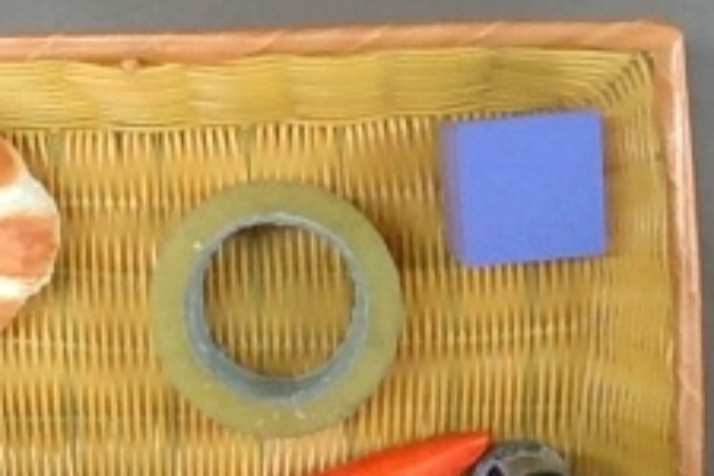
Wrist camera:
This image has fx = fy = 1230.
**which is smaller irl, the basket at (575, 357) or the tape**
The tape

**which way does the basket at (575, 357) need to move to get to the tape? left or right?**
Left

